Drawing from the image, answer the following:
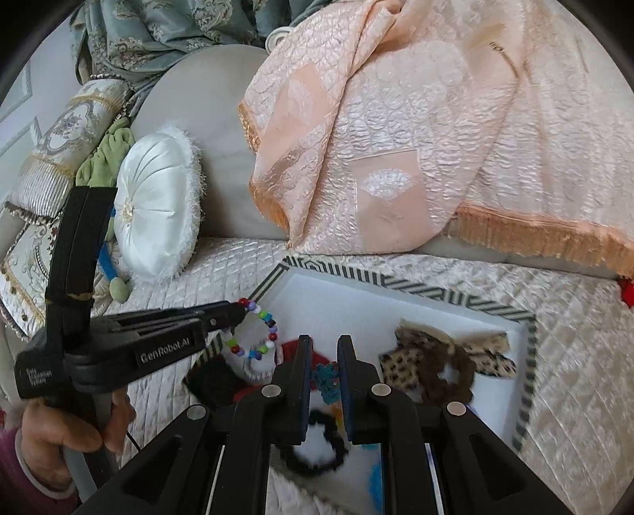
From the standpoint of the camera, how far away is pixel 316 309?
30.9 centimetres

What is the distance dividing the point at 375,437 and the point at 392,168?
28.1cm

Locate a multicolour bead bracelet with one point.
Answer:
(260,335)

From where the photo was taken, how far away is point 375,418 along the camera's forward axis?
0.066m

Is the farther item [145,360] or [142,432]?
[142,432]

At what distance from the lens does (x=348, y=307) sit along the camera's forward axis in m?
0.296

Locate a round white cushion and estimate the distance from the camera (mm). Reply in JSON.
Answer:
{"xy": [157, 214], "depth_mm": 399}

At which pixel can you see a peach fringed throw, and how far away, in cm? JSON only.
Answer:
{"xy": [436, 139], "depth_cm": 21.2}

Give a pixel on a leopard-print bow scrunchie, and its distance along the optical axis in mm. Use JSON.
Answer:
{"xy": [444, 357], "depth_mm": 194}

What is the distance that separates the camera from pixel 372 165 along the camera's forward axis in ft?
0.918

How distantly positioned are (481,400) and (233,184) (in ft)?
1.775

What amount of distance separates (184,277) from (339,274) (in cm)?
35.7

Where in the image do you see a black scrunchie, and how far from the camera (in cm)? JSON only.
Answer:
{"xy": [317, 448], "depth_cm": 18.9}

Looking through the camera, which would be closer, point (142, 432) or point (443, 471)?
point (443, 471)

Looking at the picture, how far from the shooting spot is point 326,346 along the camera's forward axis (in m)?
0.266

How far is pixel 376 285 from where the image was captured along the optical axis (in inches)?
11.28

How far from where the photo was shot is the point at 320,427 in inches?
7.93

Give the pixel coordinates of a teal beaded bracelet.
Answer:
[328,378]

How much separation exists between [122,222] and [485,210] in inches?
29.26

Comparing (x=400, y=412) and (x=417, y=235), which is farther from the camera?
(x=417, y=235)

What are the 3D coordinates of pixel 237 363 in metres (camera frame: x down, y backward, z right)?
(0.101, -0.278, -0.100)

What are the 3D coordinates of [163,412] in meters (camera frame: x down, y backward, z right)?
(0.178, -0.247, -0.211)

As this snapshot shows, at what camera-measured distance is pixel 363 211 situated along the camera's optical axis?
1.029 feet
